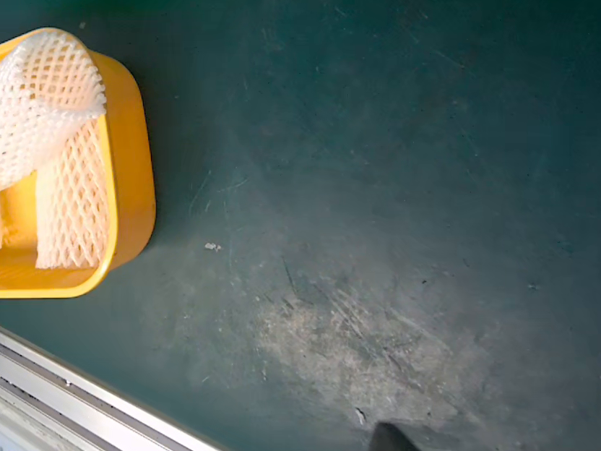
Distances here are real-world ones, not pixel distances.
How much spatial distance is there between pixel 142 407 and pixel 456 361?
219 mm

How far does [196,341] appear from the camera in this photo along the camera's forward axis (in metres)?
0.34

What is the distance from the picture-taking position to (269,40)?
0.30 meters

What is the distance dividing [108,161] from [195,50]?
0.10 meters

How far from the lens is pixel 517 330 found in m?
0.29

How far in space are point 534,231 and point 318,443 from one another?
165mm

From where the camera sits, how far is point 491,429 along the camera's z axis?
297mm

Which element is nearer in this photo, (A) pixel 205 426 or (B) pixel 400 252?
(B) pixel 400 252

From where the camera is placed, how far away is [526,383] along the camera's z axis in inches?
11.38

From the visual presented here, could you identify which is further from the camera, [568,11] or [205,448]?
[205,448]

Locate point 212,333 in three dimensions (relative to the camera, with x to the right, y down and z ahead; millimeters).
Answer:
(-63, 69, 339)

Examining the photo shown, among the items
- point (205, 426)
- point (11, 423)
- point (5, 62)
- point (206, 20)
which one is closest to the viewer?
point (5, 62)

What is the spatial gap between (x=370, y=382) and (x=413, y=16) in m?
0.19

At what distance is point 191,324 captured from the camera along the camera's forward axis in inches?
13.52

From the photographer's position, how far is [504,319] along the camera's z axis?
288mm

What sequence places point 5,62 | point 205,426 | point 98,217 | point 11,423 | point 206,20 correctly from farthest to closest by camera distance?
point 11,423 → point 205,426 → point 206,20 → point 98,217 → point 5,62

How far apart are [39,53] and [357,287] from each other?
0.730ft

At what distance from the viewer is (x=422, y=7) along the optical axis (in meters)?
0.28

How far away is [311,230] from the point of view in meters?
0.31

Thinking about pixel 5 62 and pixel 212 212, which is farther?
pixel 212 212

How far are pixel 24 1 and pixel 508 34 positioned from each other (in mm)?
350

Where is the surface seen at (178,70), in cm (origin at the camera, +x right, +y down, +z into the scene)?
(-8.4, -10.1, 32.2)

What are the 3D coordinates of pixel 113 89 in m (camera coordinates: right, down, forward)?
(-0.119, -0.082, 0.288)
